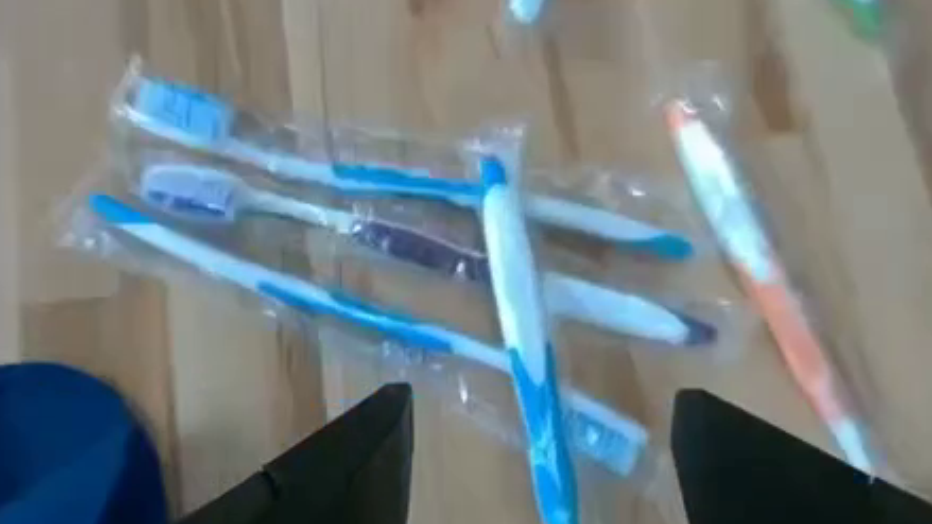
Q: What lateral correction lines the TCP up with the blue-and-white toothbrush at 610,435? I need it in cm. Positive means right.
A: 2.8
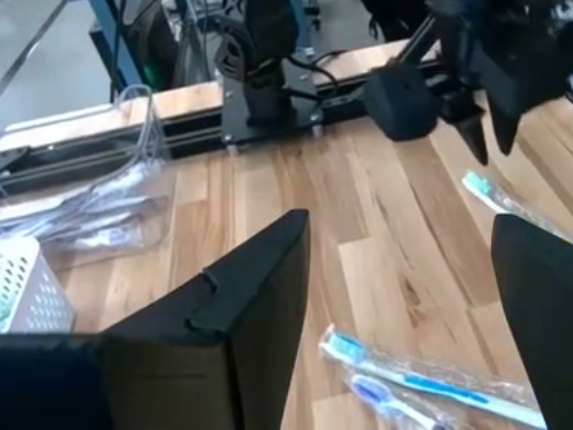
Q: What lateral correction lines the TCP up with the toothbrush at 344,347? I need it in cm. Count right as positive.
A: -2.2
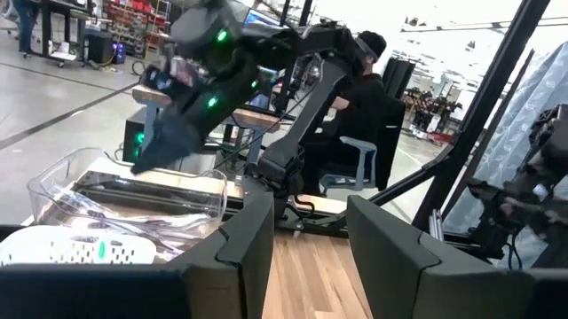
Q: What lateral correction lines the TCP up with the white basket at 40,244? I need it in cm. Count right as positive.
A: -29.7
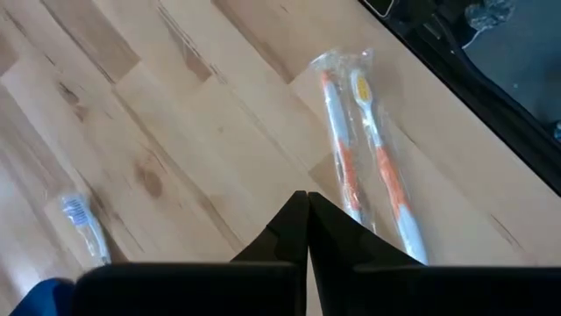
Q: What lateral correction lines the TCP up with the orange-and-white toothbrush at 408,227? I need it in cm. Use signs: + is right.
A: 9.0
